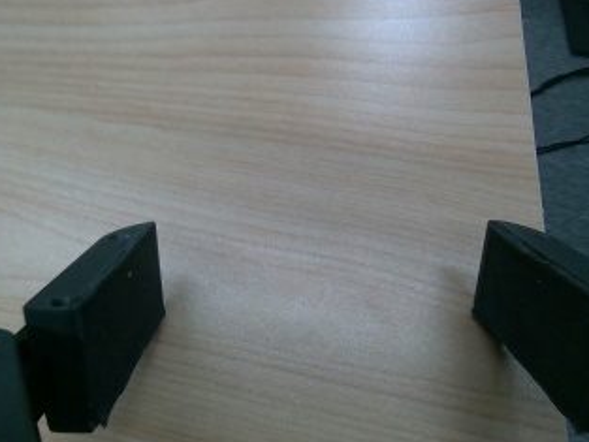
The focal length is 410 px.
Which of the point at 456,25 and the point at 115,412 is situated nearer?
the point at 115,412

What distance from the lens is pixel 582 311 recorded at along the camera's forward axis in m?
0.066

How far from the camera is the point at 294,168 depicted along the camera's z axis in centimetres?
12.6

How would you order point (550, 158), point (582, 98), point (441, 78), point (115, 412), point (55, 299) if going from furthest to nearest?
point (582, 98) → point (550, 158) → point (441, 78) → point (115, 412) → point (55, 299)

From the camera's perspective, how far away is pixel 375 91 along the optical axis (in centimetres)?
14.1

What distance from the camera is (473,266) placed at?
0.113 m

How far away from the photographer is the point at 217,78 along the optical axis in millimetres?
143

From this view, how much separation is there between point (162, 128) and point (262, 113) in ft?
0.109

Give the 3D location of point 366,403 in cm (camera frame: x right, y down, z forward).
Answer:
(1.7, 4.3, 9.7)

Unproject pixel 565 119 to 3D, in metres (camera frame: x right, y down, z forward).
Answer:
(0.656, -0.246, 1.000)

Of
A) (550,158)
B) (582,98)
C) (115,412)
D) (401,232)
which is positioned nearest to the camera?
(115,412)

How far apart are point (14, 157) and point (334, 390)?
119mm

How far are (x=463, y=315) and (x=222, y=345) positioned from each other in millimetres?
62

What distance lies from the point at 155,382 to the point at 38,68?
0.397 ft

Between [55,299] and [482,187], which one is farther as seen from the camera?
[482,187]

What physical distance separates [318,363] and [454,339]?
3.5 cm

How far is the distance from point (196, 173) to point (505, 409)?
4.05 inches

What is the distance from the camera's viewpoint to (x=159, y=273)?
3.46 inches

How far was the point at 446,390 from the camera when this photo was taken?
0.098 meters

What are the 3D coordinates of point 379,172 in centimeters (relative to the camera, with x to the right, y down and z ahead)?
(2.6, -1.5, 12.6)

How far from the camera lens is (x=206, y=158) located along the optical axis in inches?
5.01

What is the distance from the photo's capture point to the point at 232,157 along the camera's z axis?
12.8 cm

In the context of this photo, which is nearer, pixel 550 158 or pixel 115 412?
pixel 115 412
